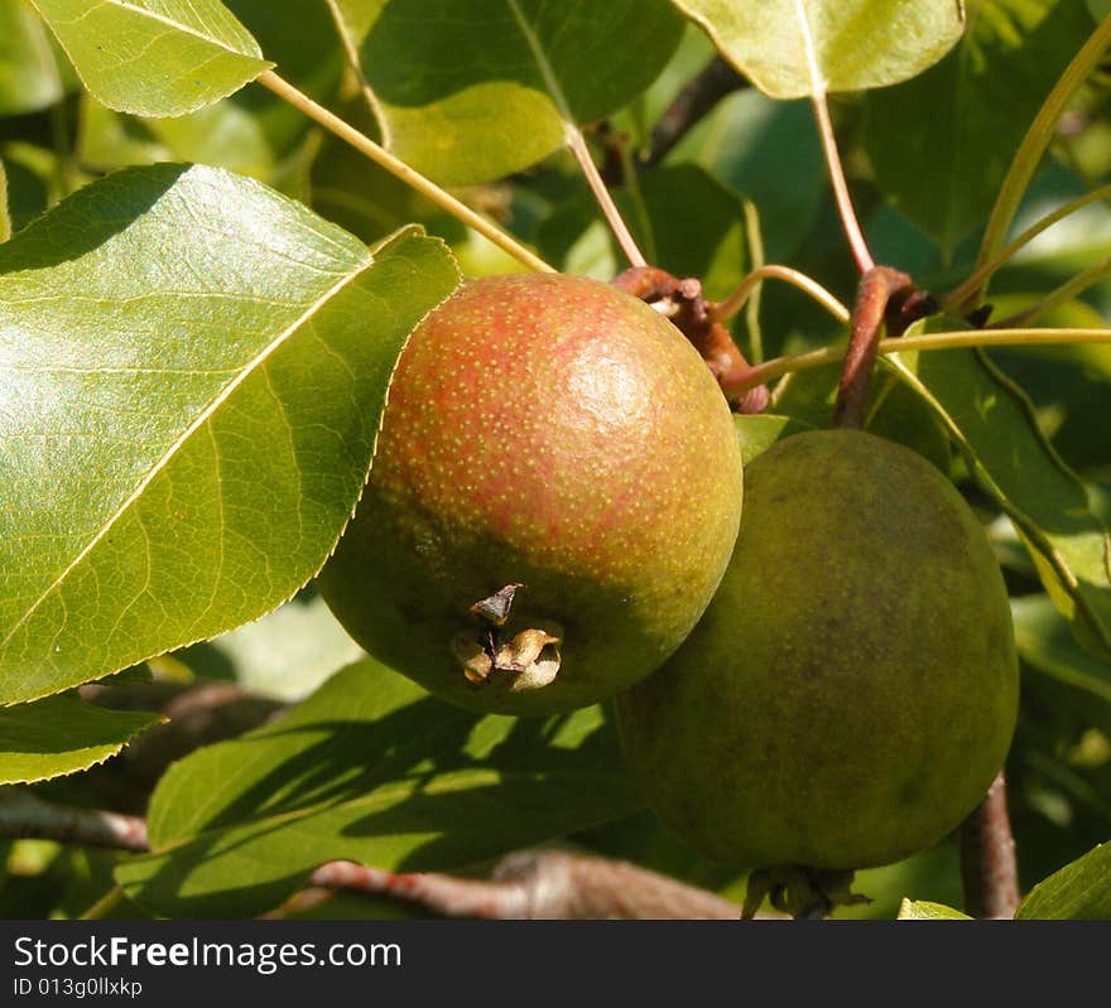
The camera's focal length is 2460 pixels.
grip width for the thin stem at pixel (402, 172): 0.2cm
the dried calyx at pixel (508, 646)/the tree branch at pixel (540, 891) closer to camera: the dried calyx
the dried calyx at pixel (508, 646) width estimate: 1.3cm
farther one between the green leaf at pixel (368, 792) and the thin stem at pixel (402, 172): the green leaf
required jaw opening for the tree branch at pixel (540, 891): 1.3cm
